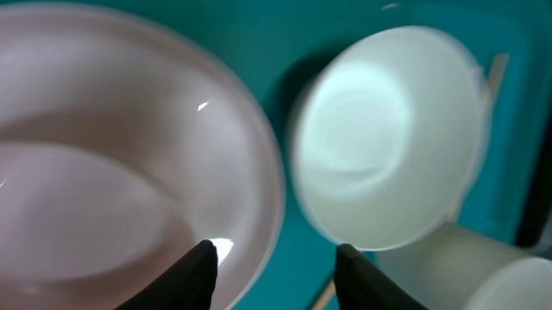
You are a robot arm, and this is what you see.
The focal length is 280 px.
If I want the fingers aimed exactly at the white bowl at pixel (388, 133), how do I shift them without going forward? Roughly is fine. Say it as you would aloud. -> right by three inches, then up by zero inches
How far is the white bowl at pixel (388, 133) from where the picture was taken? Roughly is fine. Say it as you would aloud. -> seven inches
